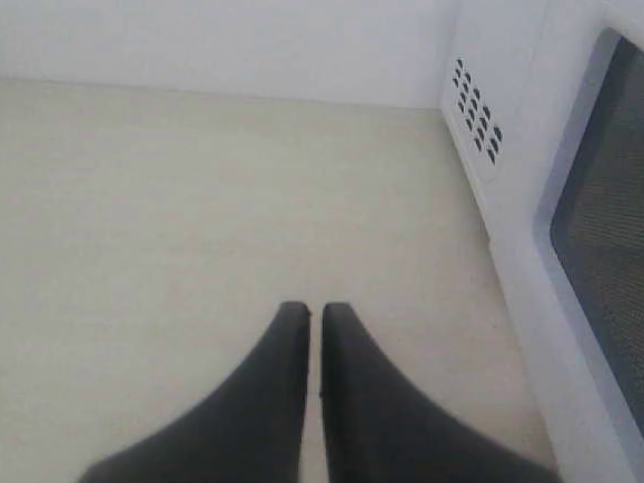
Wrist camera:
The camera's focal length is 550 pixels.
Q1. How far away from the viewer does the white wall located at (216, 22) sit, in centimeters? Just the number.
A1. 59.8

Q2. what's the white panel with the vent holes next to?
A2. It's next to the right edge of the pale beige surface.

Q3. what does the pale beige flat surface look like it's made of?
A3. wood or wood-look laminate

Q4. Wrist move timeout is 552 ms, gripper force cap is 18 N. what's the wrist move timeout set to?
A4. 552 ms

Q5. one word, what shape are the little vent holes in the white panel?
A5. oval

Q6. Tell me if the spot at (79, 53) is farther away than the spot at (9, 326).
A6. yep

